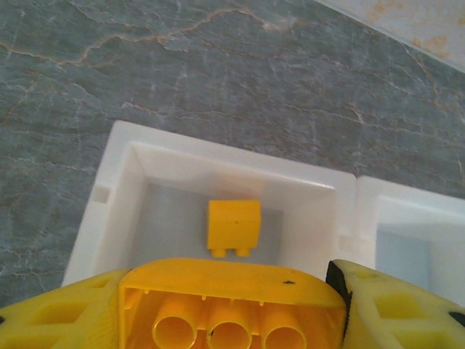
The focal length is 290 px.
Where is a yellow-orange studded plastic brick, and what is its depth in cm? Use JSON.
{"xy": [179, 303], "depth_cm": 6.8}
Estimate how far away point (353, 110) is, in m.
0.249
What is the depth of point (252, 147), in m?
0.224
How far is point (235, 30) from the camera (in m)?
0.250
